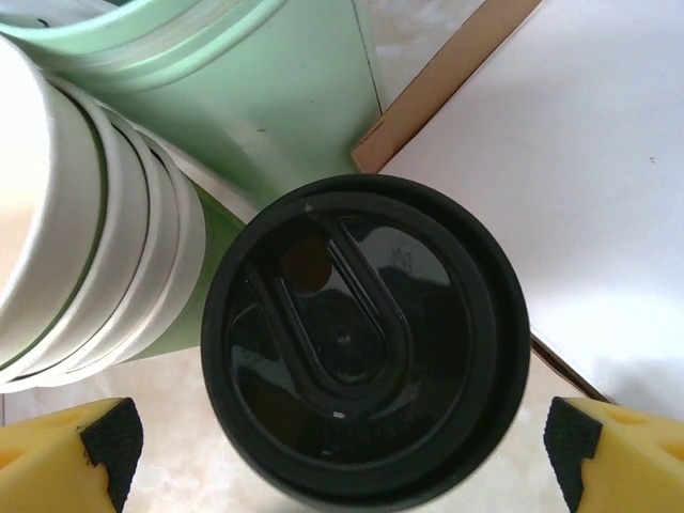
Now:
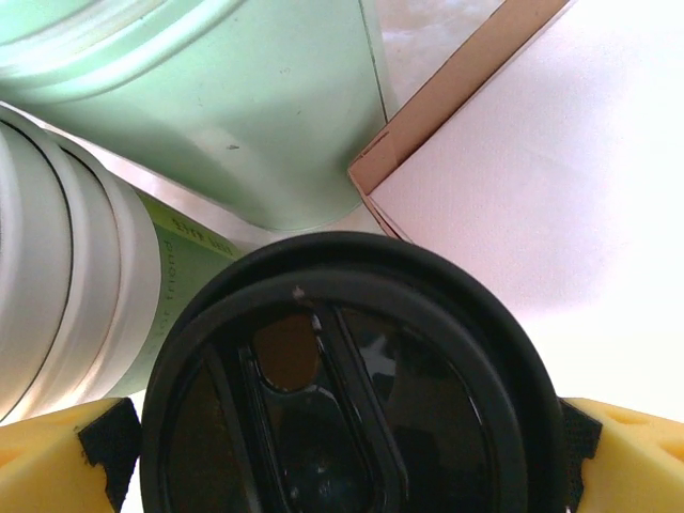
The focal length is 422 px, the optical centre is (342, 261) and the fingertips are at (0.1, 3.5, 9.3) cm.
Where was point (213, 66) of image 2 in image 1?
[252, 62]
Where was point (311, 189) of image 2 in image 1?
[320, 172]
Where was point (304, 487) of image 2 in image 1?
[334, 357]
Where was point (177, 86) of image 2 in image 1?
[225, 78]
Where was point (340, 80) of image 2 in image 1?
[344, 76]
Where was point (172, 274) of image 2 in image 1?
[213, 236]
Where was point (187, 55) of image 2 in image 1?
[235, 52]
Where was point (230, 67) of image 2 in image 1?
[263, 63]
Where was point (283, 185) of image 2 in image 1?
[298, 169]
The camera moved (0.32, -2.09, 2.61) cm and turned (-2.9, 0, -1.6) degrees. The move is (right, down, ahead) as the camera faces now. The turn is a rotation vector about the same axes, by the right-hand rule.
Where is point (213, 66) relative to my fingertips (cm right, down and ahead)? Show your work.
Match in image 1: (252, 62)
Lens distortion: small
With the camera's turn undone = (252, 62) rotated by (2.9, 0, 1.6) degrees = (256, 33)
Disparity in x = 256 − 213 = 43 px
Pixels from centre = 256 − 342 = -86 px
Depth = (focal length × move right − pixels from centre × move ahead) / disparity = (422 × 0.32 − (-86) × 2.61) / 43 = (135.04 − (-224.46)) / 43 = 359.5 / 43 = 8.4 cm
Right of the camera = (x − centre x) × depth / focal length = (213 − 342) × 8.4 / 422 = -2.6 cm
Down from the camera = (y − centre y) × depth / focal length = (66 − 261) × 8.4 / 422 = -3.9 cm
From the fingertips = (right, down, depth) − fingertips = (-2.6, -3.9, 8.4) − (0.1, 3.5, 9.3) = (-2.7, -7.4, -0.9) cm
Is that point where the fingertips would close? no
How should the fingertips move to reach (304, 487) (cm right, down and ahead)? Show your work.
Match in image 1: (334, 357)
Lens distortion: small
With the camera's turn undone = (334, 357) rotated by (2.9, 0, 1.6) degrees = (332, 335)
Disparity in y = 335 − 487 = -152 px
Pixels from centre = 335 − 261 = 74 px
Depth = (focal length × move down − pixels from centre × move ahead) / disparity = (422 × (-2.09) − 74 × 2.61) / (-152) = (-881.98 − 193.14) / (-152) = -1075.12 / (-152) = 7.1 cm
Right of the camera = (x − centre x) × depth / focal length = (304 − 342) × 7.1 / 422 = -0.6 cm
Down from the camera = (y − centre y) × depth / focal length = (487 − 261) × 7.1 / 422 = 3.8 cm
From the fingertips = (right, down, depth) − fingertips = (-0.6, 3.8, 7.1) − (0.1, 3.5, 9.3) = (-0.7, 0.3, -2.2) cm
Is that point where the fingertips would close? yes
